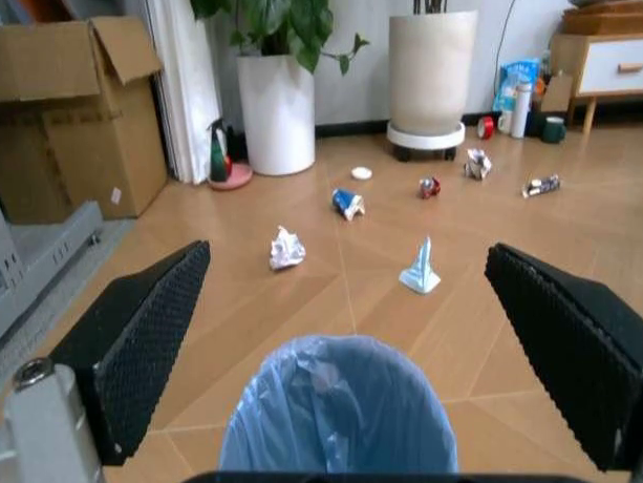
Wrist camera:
depth reading for the spot at pixel column 23, row 297: 89.8 cm.
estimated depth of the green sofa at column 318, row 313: No green sofa in view.
true distance the bin at column 339, row 415 to the spot at pixel column 530, row 227: 101.8 cm.
